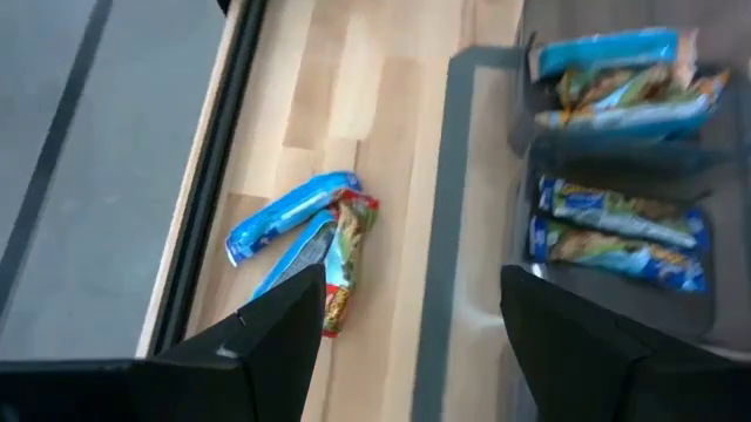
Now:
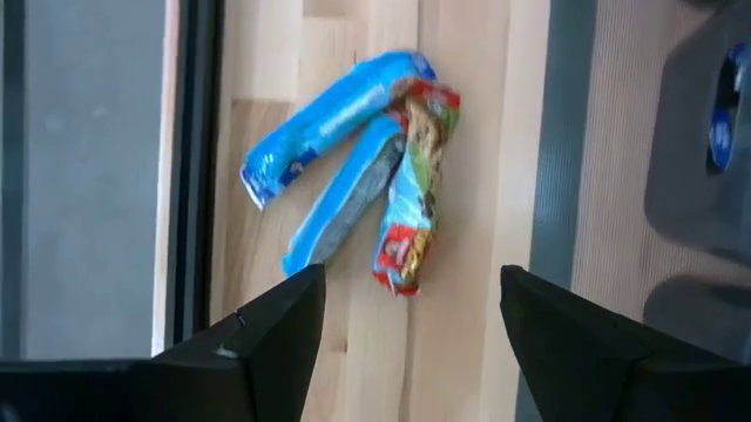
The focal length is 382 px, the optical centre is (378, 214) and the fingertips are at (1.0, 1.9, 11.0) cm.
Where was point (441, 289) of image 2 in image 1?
[354, 337]
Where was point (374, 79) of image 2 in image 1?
[322, 187]
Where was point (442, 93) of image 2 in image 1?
[365, 199]
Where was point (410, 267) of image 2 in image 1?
[331, 315]
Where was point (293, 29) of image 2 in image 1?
[275, 153]
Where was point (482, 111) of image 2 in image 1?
[393, 214]
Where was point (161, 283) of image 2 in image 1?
[152, 316]
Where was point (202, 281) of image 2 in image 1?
[182, 318]
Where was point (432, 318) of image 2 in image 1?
[347, 358]
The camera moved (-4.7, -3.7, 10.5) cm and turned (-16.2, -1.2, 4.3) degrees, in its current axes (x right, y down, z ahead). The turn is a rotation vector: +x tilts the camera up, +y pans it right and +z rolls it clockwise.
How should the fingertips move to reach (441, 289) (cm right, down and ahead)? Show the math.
In image 1: (354, 337)
Lens distortion: small
Corrected for the turn = (354, 337) rotated by (16.2, 1.2, -4.3) degrees = (368, 226)
Shift in x = 368 - 441 = -73 px
Pixels from centre = 368 - 378 = -10 px
Depth = (focal length * move right - pixels from centre * move ahead) / shift = (382 * (-4.7) - (-10) * 10.5) / (-73) = (-1795.4 - (-105)) / (-73) = -1690.4 / (-73) = 23.2 cm
Right of the camera = (x - centre x) * depth / focal length = (441 - 378) * 23.2 / 382 = 3.8 cm
Down from the camera = (y - centre y) * depth / focal length = (289 - 214) * 23.2 / 382 = 4.6 cm
Offset = (right, down, depth) - fingertips = (3.8, 4.6, 23.2) - (1.0, 1.9, 11.0) = (2.8, 2.7, 12.2) cm
Between the fingers? no
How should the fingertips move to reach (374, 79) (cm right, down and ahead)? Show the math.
In image 1: (322, 187)
Lens distortion: small
Corrected for the turn = (322, 187) rotated by (16.2, 1.2, -4.3) degrees = (321, 78)
Shift in x = 321 - 374 = -53 px
Pixels from centre = 321 - 378 = -57 px
Depth = (focal length * move right - pixels from centre * move ahead) / shift = (382 * (-4.7) - (-57) * 10.5) / (-53) = (-1795.4 - (-598.5)) / (-53) = -1196.9 / (-53) = 22.6 cm
Right of the camera = (x - centre x) * depth / focal length = (374 - 378) * 22.6 / 382 = -0.2 cm
Down from the camera = (y - centre y) * depth / focal length = (79 - 214) * 22.6 / 382 = -8.0 cm
Offset = (right, down, depth) - fingertips = (-0.2, -8.0, 22.6) - (1.0, 1.9, 11.0) = (-1.2, -9.9, 11.6) cm
Between the fingers? no
